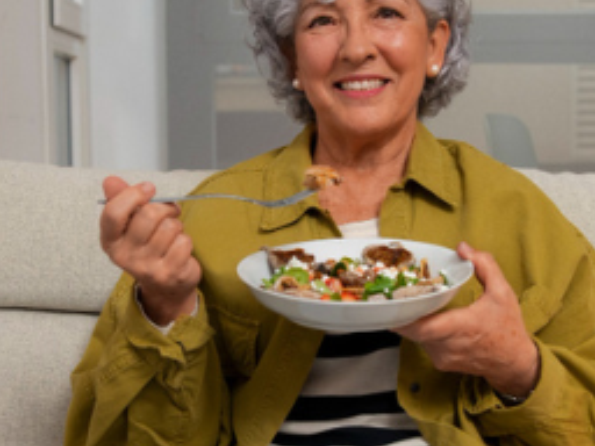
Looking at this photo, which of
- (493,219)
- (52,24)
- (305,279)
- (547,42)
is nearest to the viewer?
(305,279)

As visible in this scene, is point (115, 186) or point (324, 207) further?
point (324, 207)

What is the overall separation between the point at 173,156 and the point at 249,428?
2511 millimetres

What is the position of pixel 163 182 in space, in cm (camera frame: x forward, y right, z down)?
(181, -20, -6)

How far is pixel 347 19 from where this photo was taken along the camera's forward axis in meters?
1.59

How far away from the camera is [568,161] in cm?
382

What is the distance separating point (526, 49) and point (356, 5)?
7.45 feet

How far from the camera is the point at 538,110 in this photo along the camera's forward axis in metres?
3.77

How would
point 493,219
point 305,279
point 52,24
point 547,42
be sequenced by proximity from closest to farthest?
1. point 305,279
2. point 493,219
3. point 52,24
4. point 547,42

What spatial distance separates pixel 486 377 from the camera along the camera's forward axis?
1.34 meters

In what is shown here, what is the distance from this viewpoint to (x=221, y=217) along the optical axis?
1.55 m

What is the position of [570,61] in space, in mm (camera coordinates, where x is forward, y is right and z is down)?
(3760, 850, -501)

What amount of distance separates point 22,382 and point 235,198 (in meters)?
0.50

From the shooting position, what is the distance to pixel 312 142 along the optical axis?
5.58 ft

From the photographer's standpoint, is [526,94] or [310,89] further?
[526,94]

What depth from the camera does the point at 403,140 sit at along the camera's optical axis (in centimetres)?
163

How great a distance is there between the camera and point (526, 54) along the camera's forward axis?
3756 millimetres

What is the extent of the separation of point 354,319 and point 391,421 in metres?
0.30

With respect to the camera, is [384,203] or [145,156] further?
[145,156]

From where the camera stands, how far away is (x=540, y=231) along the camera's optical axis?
149 centimetres

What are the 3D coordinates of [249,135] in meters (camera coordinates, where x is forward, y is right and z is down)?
(3.86, -0.15, -0.28)

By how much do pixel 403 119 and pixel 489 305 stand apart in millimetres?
413

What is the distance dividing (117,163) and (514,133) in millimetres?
1256
